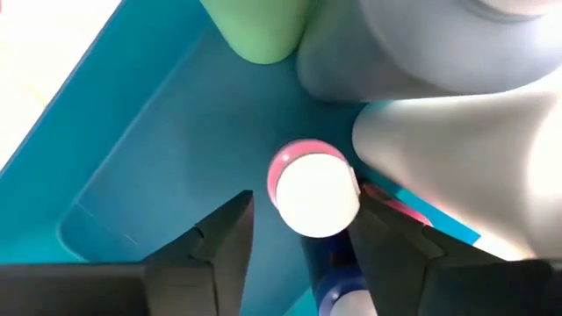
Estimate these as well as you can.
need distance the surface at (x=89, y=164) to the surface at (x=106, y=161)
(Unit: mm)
11 mm
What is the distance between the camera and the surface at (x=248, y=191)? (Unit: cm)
10.1 cm
